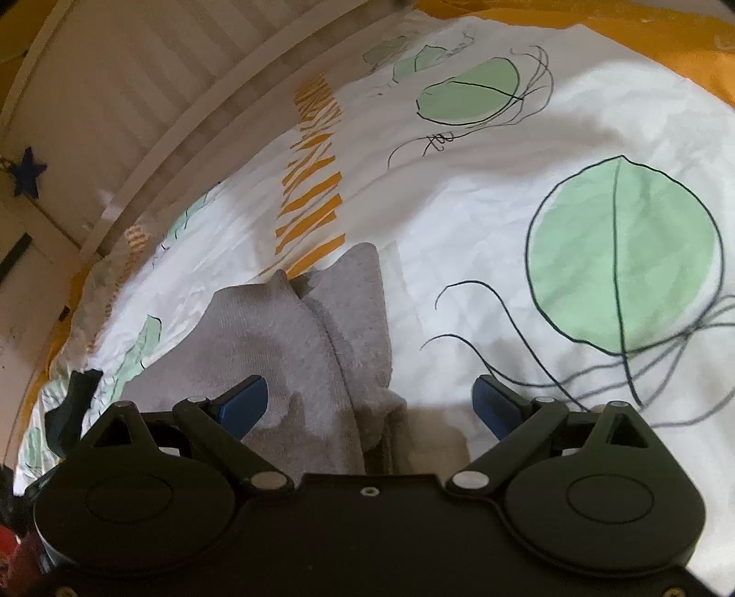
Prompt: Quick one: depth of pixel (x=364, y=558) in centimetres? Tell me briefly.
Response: Depth: 3.9 centimetres.

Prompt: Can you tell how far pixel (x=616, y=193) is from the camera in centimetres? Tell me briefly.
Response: Around 15.4 centimetres.

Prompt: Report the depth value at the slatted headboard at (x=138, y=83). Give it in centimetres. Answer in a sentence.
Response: Its depth is about 76.4 centimetres.

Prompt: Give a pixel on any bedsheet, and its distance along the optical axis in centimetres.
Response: (x=460, y=221), 21.2 centimetres

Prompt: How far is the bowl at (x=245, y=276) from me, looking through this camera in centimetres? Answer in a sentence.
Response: The camera can't see the bowl from here.

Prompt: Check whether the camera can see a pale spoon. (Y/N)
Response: N

